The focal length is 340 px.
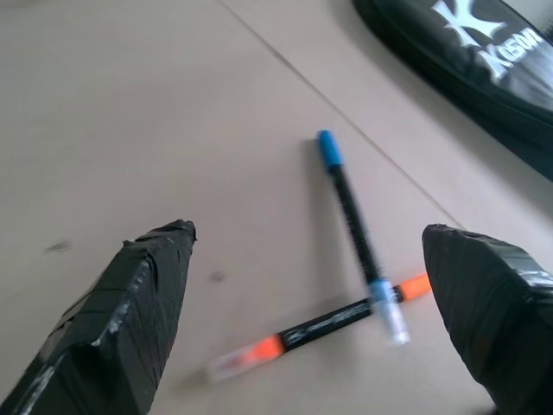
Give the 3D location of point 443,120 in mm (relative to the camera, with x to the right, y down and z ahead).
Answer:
(140, -71, 276)

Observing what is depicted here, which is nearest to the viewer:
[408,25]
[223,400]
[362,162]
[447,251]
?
[447,251]

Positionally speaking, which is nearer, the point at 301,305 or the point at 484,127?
the point at 301,305

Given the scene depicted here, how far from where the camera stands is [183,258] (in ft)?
0.301

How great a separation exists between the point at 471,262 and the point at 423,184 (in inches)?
6.66

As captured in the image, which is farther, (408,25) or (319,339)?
(408,25)

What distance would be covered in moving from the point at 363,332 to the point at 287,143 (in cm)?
12.0

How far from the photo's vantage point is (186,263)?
0.311ft

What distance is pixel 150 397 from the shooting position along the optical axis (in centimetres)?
6.9

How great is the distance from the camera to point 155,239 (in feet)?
0.271

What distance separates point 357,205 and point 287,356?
9.2 cm

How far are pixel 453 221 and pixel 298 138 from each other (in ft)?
0.377

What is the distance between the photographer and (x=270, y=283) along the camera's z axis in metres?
0.169

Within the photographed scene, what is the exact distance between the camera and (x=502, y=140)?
0.941ft

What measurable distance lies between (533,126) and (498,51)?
6.9cm

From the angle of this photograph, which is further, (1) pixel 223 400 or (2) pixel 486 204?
(2) pixel 486 204

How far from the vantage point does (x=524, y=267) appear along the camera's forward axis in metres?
0.066

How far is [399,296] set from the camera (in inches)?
7.10

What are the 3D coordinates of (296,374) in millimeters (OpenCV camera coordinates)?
(11, 75, 151)

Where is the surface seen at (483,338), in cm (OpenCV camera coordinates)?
(4.5, 2.8, 7.2)

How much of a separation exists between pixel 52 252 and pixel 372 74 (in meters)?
0.260

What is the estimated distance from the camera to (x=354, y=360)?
0.160m

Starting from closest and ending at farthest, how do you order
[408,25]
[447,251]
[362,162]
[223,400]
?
[447,251]
[223,400]
[362,162]
[408,25]
